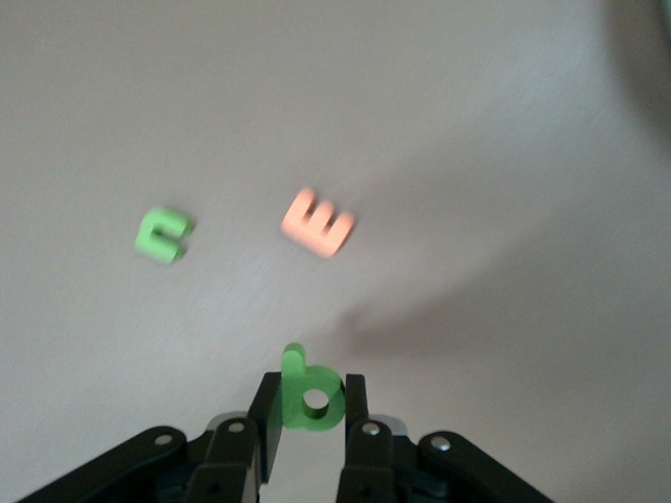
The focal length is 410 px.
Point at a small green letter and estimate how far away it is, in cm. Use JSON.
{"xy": [301, 377], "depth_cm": 15.3}
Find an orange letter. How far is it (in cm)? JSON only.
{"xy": [308, 225], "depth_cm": 20.5}
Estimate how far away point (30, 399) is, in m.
0.233
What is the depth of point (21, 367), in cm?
23.3
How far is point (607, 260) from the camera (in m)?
0.197
